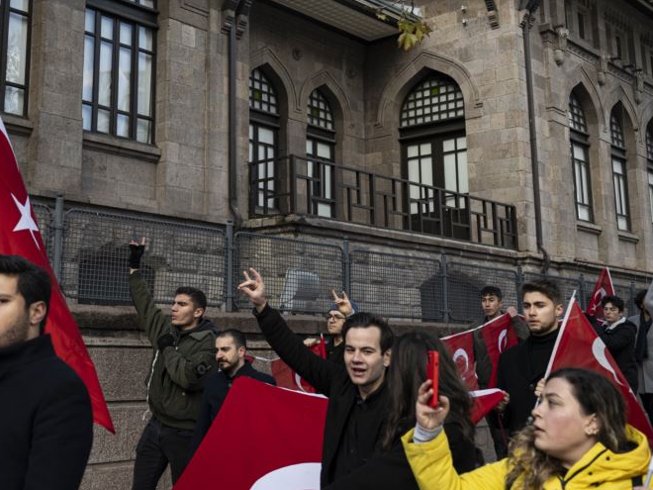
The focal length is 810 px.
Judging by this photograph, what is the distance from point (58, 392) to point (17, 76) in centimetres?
1090

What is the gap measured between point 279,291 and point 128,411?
3223mm

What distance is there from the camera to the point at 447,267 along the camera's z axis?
523 inches

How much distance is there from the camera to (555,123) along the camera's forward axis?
2050cm

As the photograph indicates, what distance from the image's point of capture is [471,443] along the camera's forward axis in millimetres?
3345

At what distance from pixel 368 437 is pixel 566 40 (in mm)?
19613

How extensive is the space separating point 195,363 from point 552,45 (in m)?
17.2

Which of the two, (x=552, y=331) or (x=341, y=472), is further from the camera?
(x=552, y=331)

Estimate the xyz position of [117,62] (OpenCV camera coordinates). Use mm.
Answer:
(-3495, -3040, 13485)

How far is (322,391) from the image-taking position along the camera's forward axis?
457 cm

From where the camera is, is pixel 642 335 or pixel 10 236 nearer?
pixel 10 236

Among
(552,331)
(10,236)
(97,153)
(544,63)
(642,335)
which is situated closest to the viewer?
(10,236)

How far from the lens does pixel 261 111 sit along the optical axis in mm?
19154

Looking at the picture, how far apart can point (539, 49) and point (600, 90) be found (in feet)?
11.2

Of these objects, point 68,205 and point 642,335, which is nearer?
point 642,335

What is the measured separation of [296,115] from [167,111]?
6400 mm

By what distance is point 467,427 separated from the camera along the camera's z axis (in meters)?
3.32

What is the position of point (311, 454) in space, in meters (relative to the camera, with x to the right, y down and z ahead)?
(-0.09, 1.23, 4.81)

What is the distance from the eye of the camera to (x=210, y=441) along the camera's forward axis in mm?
4399

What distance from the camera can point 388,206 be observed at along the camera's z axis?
2029 cm

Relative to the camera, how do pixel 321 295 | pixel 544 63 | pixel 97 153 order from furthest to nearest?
pixel 544 63
pixel 97 153
pixel 321 295

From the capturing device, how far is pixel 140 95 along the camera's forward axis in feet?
45.5

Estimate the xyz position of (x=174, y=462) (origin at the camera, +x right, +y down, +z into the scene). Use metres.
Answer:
(-1.11, 1.59, 5.93)
